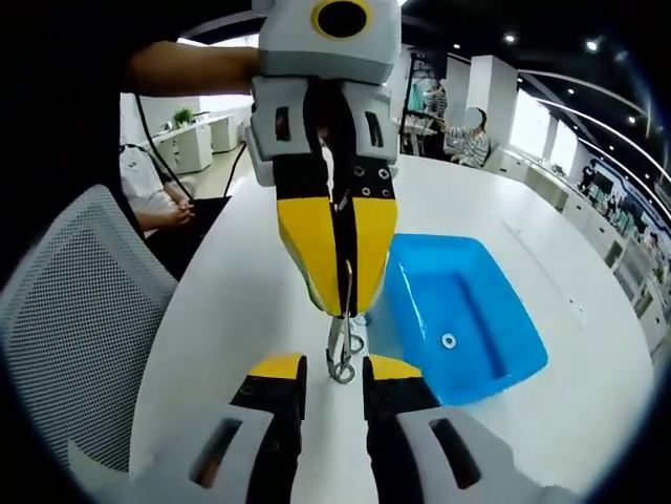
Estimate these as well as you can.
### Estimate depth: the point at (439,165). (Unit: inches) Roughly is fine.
26 in.

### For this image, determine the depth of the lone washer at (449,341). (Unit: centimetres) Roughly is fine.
The depth is 18 cm.

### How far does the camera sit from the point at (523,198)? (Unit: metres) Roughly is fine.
Somewhere near 0.57 m.

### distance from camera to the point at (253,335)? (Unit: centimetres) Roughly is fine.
Roughly 18 cm from the viewpoint.

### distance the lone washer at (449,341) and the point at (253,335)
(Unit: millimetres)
My estimate is 181 mm.

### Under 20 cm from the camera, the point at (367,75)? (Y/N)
Y

